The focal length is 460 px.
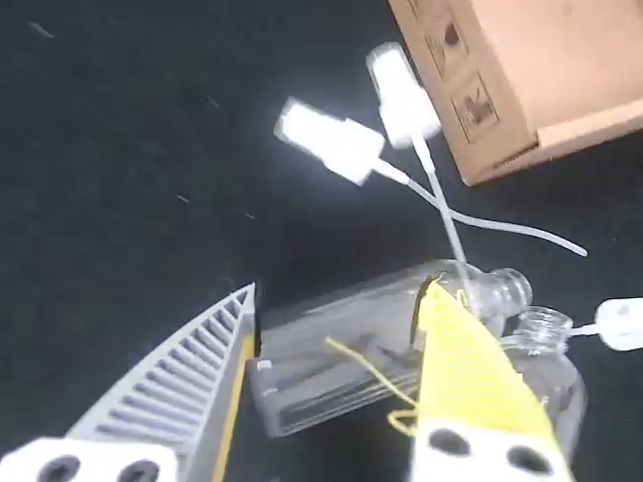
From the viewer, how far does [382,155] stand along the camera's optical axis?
223 mm

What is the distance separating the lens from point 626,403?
0.217 metres

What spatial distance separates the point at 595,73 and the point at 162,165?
0.245 meters

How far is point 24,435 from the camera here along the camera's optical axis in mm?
172

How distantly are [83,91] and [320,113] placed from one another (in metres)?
0.109

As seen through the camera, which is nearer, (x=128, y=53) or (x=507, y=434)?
(x=507, y=434)

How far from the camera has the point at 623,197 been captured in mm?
242

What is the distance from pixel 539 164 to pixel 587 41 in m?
0.093

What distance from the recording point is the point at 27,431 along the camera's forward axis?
17.2 centimetres

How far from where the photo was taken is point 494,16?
0.261 metres

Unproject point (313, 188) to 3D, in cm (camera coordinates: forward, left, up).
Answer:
(21.4, -0.1, 2.2)

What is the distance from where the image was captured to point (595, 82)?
0.260 metres

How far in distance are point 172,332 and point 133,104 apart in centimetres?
10.5

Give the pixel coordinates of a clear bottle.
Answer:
(352, 346)

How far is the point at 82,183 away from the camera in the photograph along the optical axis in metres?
0.196

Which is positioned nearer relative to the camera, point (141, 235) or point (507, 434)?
point (507, 434)

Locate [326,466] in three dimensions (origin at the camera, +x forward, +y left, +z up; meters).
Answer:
(0.189, -0.006, -0.095)

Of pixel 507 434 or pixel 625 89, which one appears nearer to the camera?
pixel 507 434
